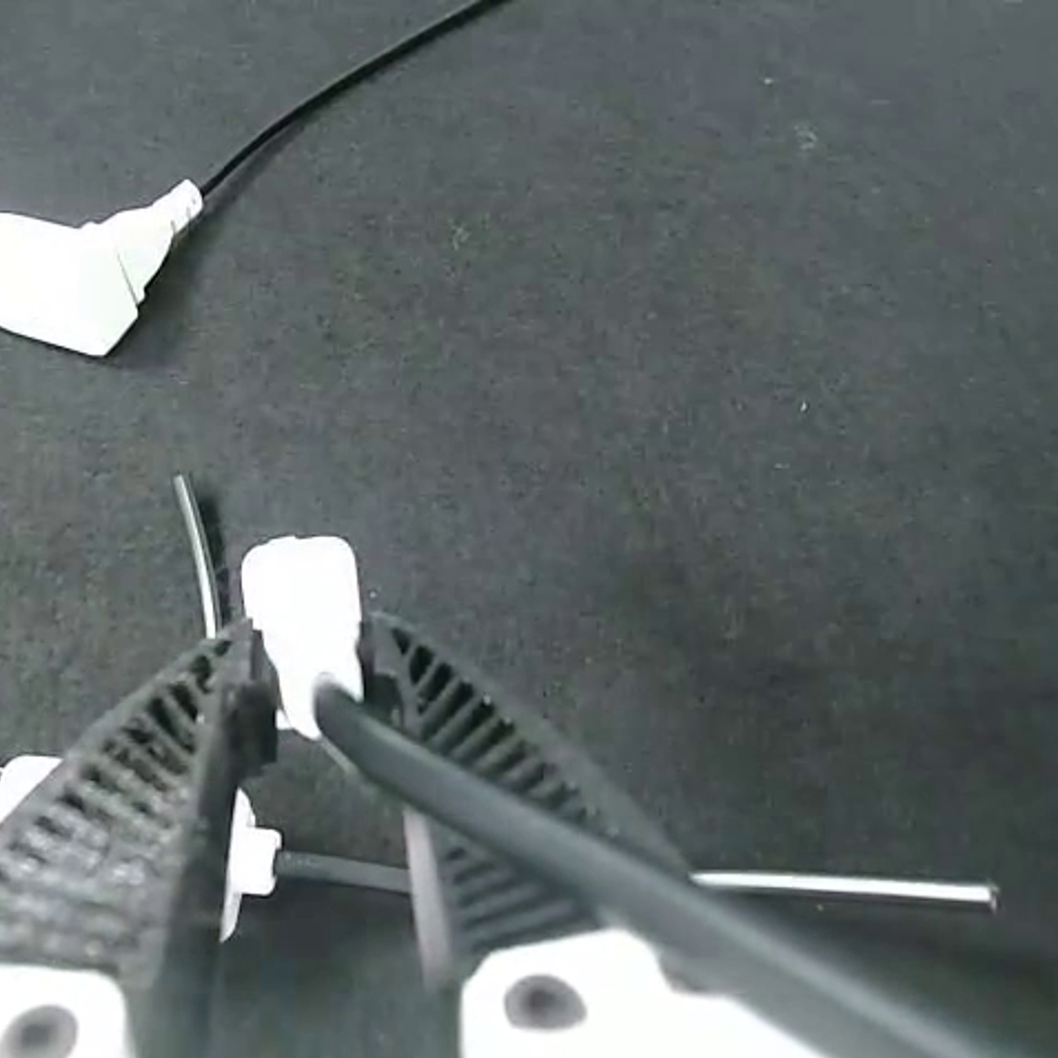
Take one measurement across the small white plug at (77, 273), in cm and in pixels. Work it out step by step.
Real size ≈ 3.4 cm
Edges: (70, 226), (89, 354)
Size in pixels = √((89 − 70)² + (354 − 226)²) = 129 px
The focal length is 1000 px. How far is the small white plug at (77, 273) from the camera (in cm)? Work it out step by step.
Depth = focal length × real size / size in pixels = 1000 × 3.4 / 129 = 26.4 cm
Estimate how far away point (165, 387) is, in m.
0.273
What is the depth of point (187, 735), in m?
0.109
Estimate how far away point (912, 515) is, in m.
0.216
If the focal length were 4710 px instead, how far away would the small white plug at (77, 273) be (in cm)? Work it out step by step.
Depth = focal length × real size / size in pixels = 4710 × 3.4 / 129 = 124.1 cm
